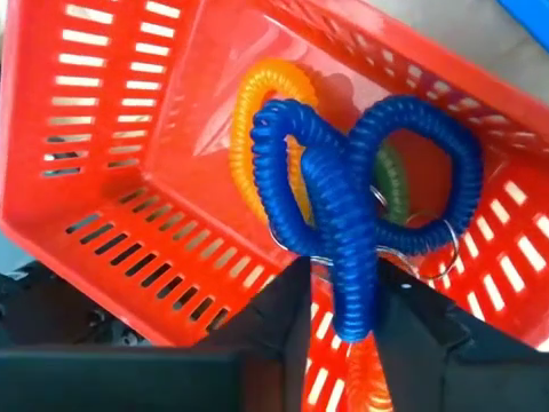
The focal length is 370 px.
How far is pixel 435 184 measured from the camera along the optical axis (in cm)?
12.6

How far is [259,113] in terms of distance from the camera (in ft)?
0.344

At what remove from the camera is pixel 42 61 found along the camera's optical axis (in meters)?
0.113

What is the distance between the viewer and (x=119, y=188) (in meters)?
0.164

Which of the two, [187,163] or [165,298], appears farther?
[187,163]

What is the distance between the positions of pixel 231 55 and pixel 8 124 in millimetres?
75

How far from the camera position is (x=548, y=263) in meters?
0.080

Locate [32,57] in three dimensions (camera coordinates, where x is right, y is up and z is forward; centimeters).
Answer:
(-6.8, 4.2, 11.0)

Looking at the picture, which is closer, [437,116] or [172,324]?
[437,116]

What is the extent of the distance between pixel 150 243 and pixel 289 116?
3.26 inches

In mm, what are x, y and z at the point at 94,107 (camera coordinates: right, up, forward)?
(-63, 35, 135)

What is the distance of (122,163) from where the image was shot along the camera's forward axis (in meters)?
0.161

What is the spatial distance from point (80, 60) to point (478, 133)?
12.8 cm

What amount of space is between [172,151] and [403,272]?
0.375 feet

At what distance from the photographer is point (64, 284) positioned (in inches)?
6.01

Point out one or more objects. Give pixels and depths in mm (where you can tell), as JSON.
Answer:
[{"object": "red basket", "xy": [108, 150], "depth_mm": 152}, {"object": "blue coiled band", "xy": [335, 195]}]

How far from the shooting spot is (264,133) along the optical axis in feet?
0.341

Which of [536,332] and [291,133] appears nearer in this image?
[536,332]
